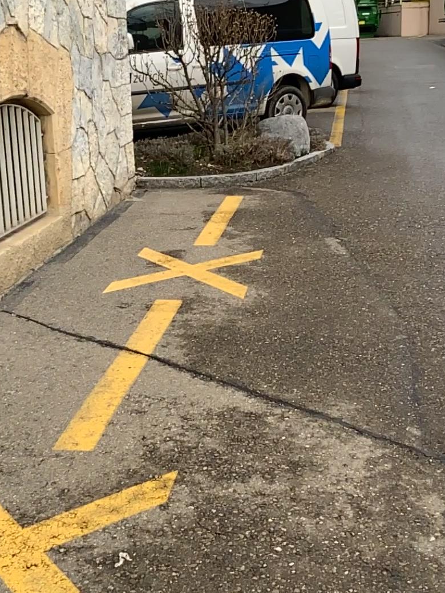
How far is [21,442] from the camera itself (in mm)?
3292

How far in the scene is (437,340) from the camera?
427cm

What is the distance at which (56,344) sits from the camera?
168 inches

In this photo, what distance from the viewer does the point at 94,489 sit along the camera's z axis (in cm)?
298

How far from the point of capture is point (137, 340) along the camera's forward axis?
4.29 m

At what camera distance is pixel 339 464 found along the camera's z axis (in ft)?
10.3

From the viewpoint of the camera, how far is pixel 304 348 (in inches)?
166

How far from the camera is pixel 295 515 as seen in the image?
2.81 m
